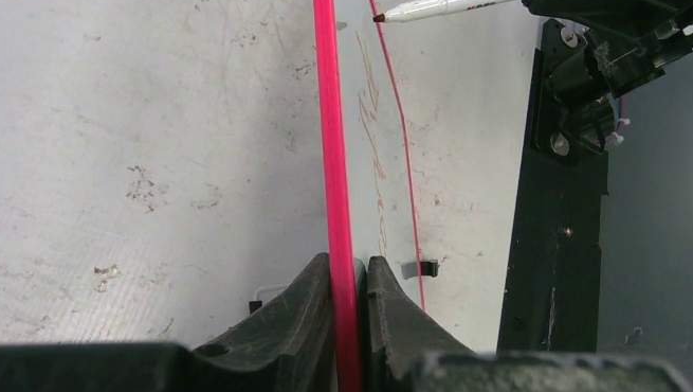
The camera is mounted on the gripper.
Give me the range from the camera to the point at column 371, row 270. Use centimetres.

Around 12.5 cm

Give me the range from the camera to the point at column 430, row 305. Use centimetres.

Around 42.2 cm

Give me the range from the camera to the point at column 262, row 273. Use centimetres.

Around 37.2 cm

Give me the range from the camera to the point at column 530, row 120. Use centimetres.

Around 53.9 cm

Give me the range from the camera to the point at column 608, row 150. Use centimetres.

Around 57.9 cm

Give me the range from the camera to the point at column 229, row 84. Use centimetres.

Around 40.4 cm

